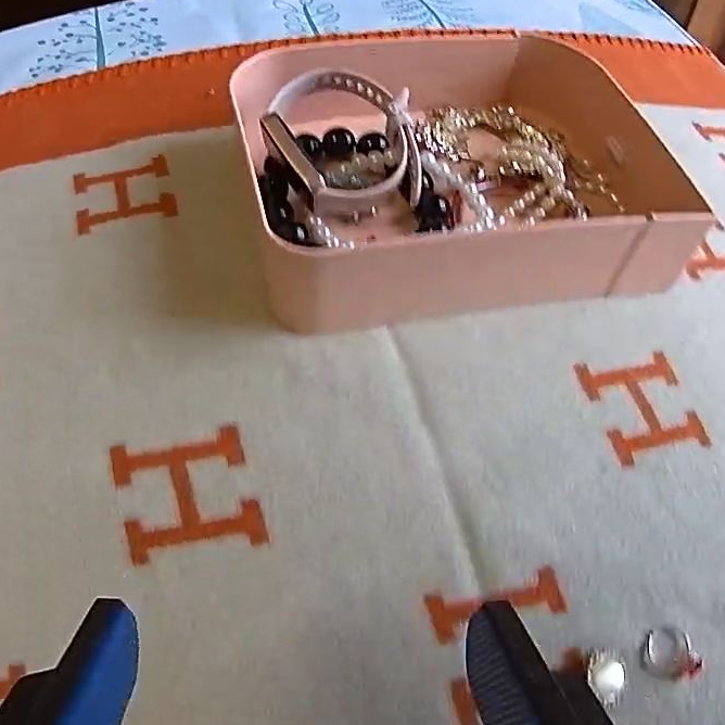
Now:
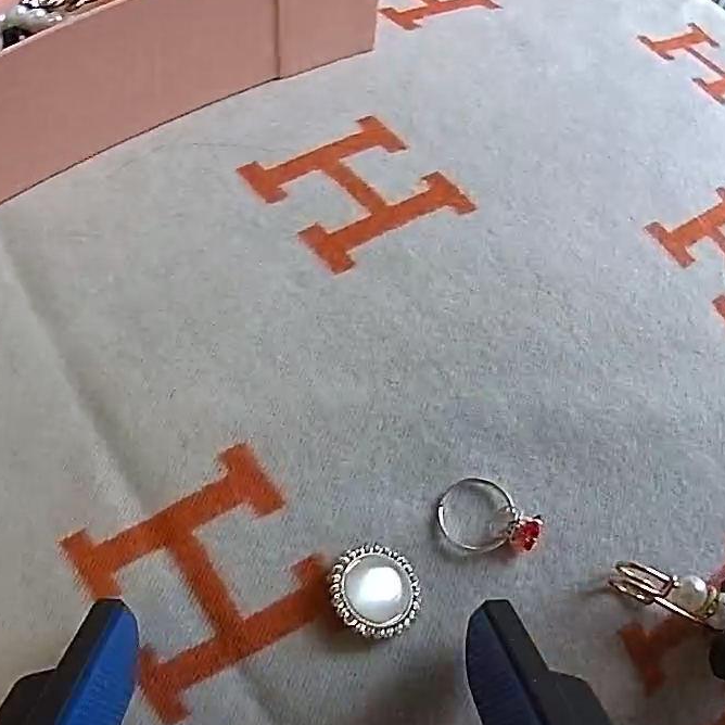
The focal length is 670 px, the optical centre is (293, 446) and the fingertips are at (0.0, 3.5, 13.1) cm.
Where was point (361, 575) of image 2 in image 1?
[602, 666]
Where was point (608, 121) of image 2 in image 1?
out of view
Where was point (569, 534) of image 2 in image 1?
[713, 674]
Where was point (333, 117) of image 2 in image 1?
[638, 344]
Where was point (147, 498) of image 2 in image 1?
[484, 583]
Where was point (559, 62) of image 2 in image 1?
out of view
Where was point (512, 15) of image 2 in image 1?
out of view
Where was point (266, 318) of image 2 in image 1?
[577, 486]
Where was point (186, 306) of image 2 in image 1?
[529, 461]
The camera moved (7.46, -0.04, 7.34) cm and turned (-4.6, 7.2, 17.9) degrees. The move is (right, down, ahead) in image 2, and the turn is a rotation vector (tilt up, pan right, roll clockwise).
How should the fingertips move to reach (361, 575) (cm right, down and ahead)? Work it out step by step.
Same point in image 1: (602, 666)
Lens distortion: too large to triangulate
Depth by eye ≈ 13.0 cm
Right of the camera = (x - centre x) × depth / focal length = (361 - 293) × 13.0 / 670 = 1.3 cm
Down from the camera = (y - centre y) × depth / focal length = (575 - 446) × 13.0 / 670 = 2.5 cm
From the fingertips = (right, down, depth) - fingertips = (1.3, 2.5, 13.0) - (0.0, 3.5, 13.1) = (1.3, -1.0, -0.1) cm
Between the fingers? yes
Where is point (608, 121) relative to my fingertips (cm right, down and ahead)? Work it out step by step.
Same point in image 1: out of view, so can't triangulate
Depth by eye ≈ 18.1 cm
Right of the camera ≈ 10.2 cm
Down from the camera ≈ -10.6 cm
From the fingertips = (right, down, depth) - fingertips = (10.2, -10.6, 18.1) - (0.0, 3.5, 13.1) = (10.2, -14.1, 5.0) cm
Between the fingers? no
